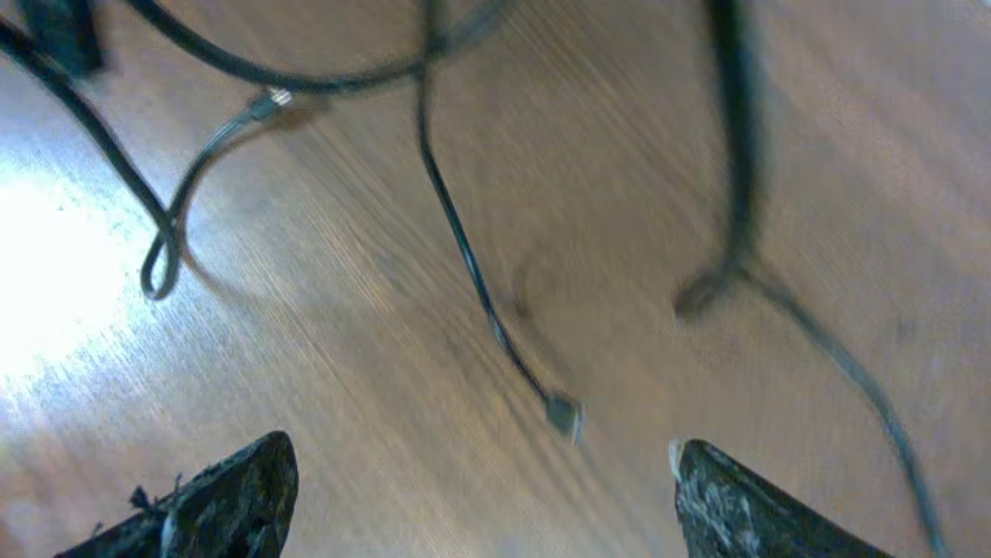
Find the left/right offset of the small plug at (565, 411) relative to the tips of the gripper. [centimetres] 4.4 right
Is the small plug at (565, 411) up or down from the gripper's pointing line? down
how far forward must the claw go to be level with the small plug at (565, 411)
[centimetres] 16.8
